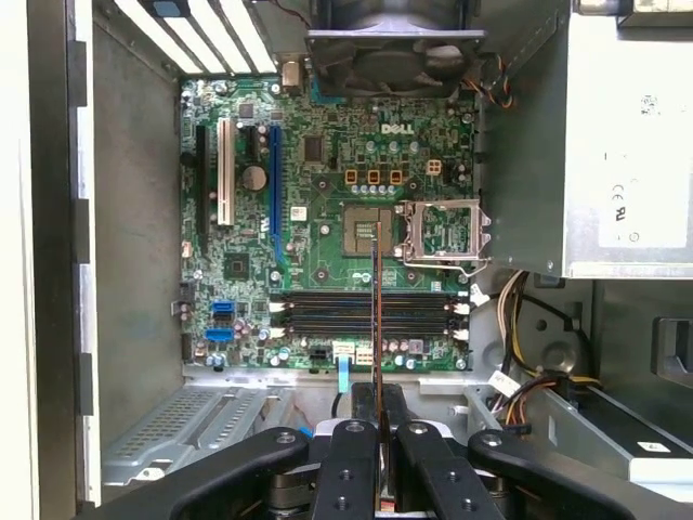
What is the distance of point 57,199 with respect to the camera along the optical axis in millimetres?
205

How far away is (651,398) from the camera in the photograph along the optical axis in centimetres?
27.5

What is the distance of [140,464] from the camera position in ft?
0.791

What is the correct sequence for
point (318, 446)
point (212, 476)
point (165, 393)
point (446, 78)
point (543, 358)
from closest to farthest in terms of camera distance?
1. point (212, 476)
2. point (318, 446)
3. point (446, 78)
4. point (165, 393)
5. point (543, 358)

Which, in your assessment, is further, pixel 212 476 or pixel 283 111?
pixel 283 111

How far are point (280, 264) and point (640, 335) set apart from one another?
0.271 m

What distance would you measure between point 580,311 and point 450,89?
22.1 centimetres

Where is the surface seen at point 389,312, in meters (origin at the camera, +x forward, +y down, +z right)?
(0.355, 0.039, 0.035)

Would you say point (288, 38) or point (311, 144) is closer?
point (288, 38)

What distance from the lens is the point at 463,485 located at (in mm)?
83

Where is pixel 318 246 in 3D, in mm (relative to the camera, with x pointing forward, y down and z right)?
(358, -15, -24)

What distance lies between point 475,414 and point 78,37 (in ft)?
1.144

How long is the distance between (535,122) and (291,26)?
0.524 ft

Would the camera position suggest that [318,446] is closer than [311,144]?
Yes

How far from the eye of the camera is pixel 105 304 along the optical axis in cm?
26.4

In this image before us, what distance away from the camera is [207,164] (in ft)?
1.150

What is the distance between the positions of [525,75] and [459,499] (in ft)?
0.850

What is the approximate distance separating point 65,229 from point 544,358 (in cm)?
36.2

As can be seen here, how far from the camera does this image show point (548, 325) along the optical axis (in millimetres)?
367

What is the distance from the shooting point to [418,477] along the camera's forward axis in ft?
0.297

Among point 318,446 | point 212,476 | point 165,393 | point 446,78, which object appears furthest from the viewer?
point 165,393

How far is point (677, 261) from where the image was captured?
0.696ft

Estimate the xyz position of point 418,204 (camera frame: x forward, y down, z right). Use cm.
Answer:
(34.5, -4.9, 5.7)
